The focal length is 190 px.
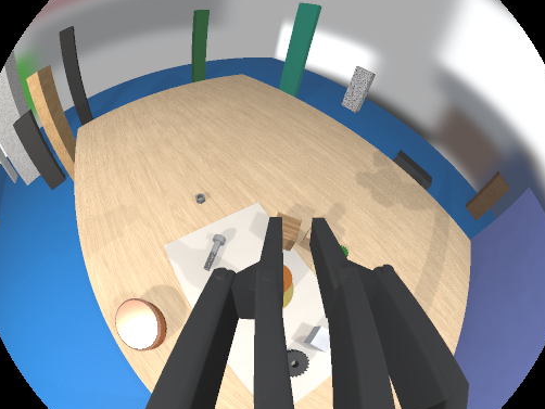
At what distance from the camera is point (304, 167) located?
1.655 feet

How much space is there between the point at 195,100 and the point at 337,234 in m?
0.736

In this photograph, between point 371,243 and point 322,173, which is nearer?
point 371,243

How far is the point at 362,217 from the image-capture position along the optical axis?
1.424ft

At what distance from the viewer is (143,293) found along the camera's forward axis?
0.248m

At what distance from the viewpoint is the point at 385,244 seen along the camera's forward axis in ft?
1.302

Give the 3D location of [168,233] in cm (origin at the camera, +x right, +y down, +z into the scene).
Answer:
(-20.0, 5.6, 32.5)

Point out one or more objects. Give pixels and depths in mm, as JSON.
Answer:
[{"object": "bolt", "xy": [212, 257], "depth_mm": 299}, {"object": "nut", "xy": [200, 201], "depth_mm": 371}, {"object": "block", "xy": [318, 339], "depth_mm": 230}, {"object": "gear", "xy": [298, 365], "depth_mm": 211}, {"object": "cube", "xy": [289, 230], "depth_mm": 322}, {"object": "can", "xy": [140, 324], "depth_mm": 191}]

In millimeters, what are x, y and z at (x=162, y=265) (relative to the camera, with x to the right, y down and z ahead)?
(-196, 108, 287)

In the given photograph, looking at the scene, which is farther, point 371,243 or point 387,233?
point 387,233

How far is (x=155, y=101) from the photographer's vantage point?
25.14 inches

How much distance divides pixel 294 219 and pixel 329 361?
10.44 inches

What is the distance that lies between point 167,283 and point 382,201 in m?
0.563

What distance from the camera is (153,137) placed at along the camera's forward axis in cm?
48.7

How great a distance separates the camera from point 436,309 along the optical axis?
11.78 inches

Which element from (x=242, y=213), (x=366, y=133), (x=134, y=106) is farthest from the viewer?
(x=366, y=133)

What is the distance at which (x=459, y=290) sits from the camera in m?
0.336

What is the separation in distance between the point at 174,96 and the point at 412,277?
3.557 feet
